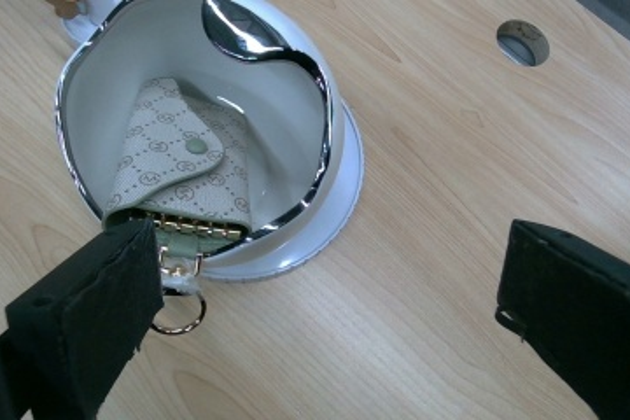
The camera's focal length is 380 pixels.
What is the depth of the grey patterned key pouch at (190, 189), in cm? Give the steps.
Real span ≈ 5.9 cm
Edge pixels: (118, 170), (247, 205)
Span in pixels = √((247 − 118)² + (205 − 170)²) = 134 px
Distance = focal length × real span ÷ span in pixels = 380 × 5.9 ÷ 134 = 16.7 cm
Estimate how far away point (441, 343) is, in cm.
24.7
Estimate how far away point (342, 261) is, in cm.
25.4
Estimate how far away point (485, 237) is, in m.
0.274
